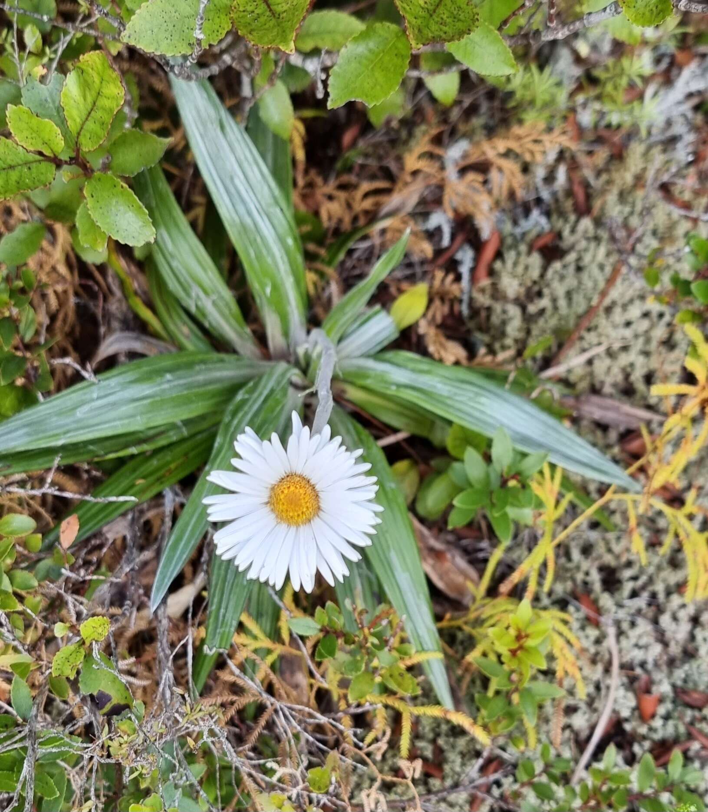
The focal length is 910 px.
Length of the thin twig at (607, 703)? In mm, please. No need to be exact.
About 47 millimetres.
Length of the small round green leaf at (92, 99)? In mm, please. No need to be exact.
About 21 millimetres.
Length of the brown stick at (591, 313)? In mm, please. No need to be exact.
About 37 millimetres.
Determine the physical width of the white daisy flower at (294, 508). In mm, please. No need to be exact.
About 42 millimetres.
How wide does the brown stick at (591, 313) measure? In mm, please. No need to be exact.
About 3 millimetres.
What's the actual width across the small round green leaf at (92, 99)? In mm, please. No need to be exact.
About 13 millimetres.
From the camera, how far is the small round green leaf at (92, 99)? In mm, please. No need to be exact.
About 193 millimetres.
